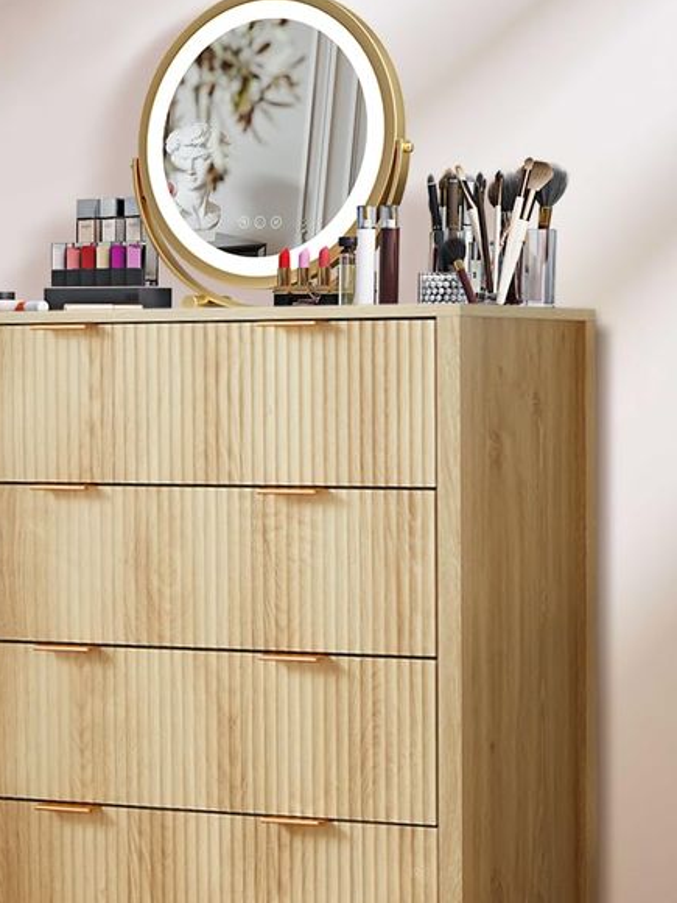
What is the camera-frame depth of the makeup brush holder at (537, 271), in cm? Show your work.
Edges: (540, 228), (537, 306)
True size across the line of sight ≈ 10.3 cm
Size in the image = √((540 − 537)² + (306 − 228)²) = 78 px
Focal length ≈ 3250 px
Depth = focal length × true size / size in the image = 3250 × 10.3 / 78 = 429.2 cm
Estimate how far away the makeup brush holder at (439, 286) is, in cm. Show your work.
Edges: (417, 295), (465, 294)
True size across the line of sight ≈ 6.2 cm
Size in the image = √((465 − 417)² + (295 − 294)²) = 48 px
Depth = focal length × true size / size in the image = 3250 × 6.2 / 48 = 419.8 cm
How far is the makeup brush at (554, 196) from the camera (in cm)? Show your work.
Edges: (563, 168), (537, 227)
True size across the line of sight ≈ 8.6 cm
Size in the image = √((563 − 537)² + (227 − 168)²) = 64 px
Depth = focal length × true size / size in the image = 3250 × 8.6 / 64 = 436.7 cm
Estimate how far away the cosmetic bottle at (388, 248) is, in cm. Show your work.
Edges: (388, 205), (388, 304)
True size across the line of sight ≈ 13.0 cm
Size in the image = 304 − 205 = 99 px
Depth = focal length × true size / size in the image = 3250 × 13.0 / 99 = 426.8 cm
